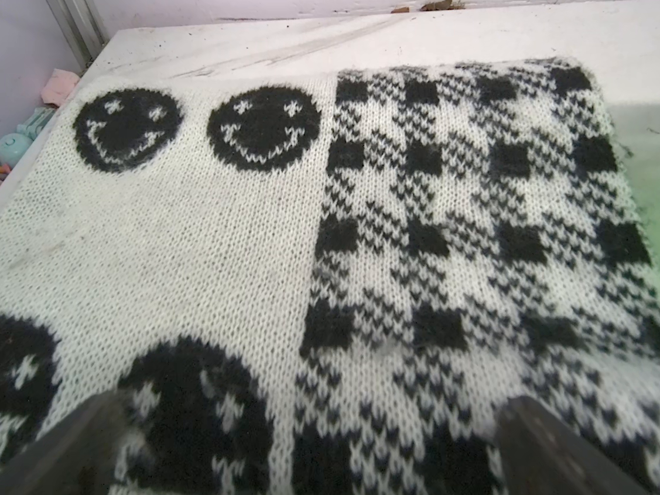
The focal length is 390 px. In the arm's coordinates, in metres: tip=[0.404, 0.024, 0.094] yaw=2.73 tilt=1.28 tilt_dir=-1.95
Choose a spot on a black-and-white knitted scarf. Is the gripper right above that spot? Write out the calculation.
Black-and-white knitted scarf: at (431, 213)
Where the gripper would land: (326, 451)
Gap right in the image ≈ 0.048 m
Gap up in the image ≈ 0.085 m
Image right, in the arm's axes = (cos(yaw), sin(yaw)) = (cos(2.73), sin(2.73)) = (-0.916, 0.400)
Image up, in the arm's axes = (-sin(yaw), cos(yaw)) = (-0.400, -0.916)
Move = gap right × image right + gap up × image up = 0.048 × (-0.916, 0.400) + 0.085 × (-0.400, -0.916) = (-0.078, -0.059) m
Goal = tip + move = (0.404, 0.024) + (-0.078, -0.059) = (0.326, -0.035) m
Length of the move = √((-0.078)² + (-0.059)²) = 0.098 m
Lined up (within 0.02 m)? 0.098 ≥ 0.02, so no
